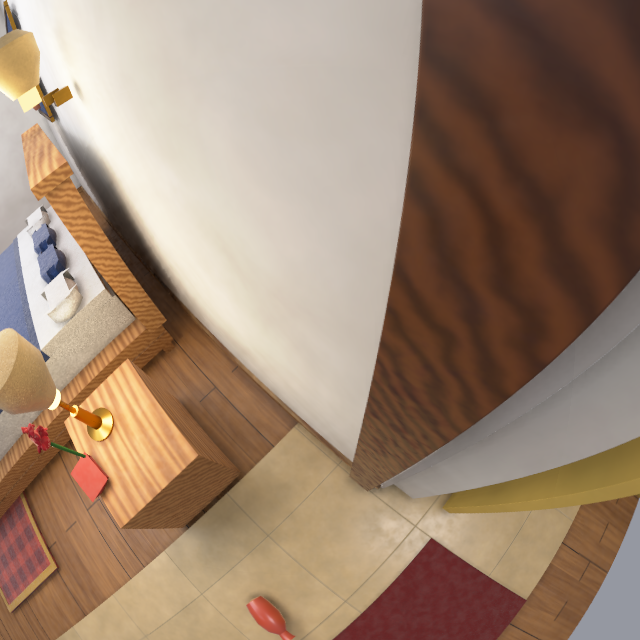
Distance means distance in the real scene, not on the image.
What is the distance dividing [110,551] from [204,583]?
0.614 meters

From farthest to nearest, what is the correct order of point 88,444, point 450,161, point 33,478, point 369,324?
point 33,478, point 88,444, point 369,324, point 450,161

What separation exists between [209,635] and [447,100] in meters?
1.969

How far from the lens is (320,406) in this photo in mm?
1022

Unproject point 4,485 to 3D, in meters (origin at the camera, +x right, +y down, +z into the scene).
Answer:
(-1.998, 1.048, 1.165)

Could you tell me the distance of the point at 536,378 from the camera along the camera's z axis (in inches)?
9.95

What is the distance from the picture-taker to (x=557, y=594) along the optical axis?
0.950m

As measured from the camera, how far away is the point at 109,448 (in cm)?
105.8

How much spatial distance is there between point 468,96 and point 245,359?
1.533 m

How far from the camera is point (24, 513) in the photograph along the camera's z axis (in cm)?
126.4

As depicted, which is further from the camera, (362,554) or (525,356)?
(362,554)

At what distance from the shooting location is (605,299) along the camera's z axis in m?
0.107

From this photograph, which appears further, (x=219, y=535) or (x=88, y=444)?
(x=219, y=535)

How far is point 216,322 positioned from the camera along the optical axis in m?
1.423

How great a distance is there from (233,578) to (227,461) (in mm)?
616

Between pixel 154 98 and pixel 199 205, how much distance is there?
22.8cm

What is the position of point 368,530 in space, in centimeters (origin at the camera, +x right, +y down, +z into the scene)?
(22.9, 99.3, 130.4)

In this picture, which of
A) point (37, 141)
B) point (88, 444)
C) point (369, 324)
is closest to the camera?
point (369, 324)

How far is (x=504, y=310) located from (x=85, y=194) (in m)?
4.715

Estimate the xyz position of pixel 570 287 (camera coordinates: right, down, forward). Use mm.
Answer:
(117, -15, 120)

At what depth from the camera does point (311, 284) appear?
1.519 feet

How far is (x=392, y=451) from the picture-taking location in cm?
54.2

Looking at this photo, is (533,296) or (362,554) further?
(362,554)
